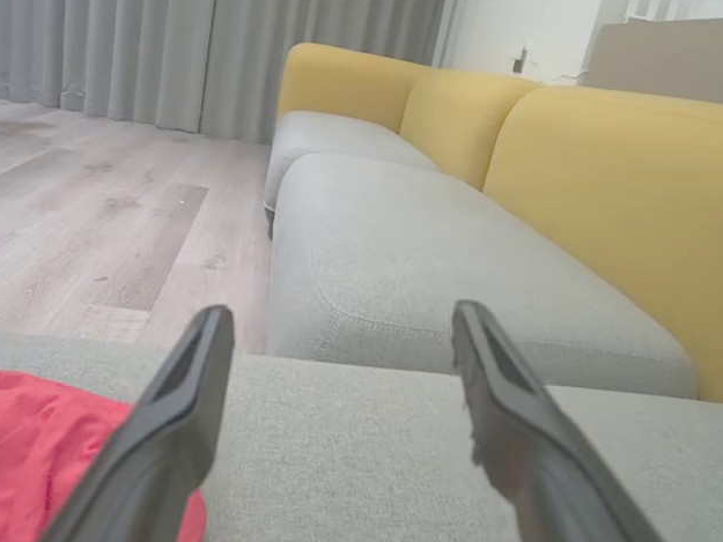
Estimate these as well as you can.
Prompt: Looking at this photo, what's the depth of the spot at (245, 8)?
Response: The camera sees the spot at (245, 8) at a depth of 353 centimetres.

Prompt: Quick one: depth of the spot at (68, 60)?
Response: The distance from the camera to the spot at (68, 60) is 345 centimetres.

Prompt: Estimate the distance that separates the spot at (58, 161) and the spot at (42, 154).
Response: The spot at (58, 161) and the spot at (42, 154) are 13 centimetres apart.

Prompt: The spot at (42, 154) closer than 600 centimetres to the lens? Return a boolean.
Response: true

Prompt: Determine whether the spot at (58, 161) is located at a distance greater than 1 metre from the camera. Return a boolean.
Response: true

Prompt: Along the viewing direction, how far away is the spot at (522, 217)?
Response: The spot at (522, 217) sits 148 centimetres from the camera.

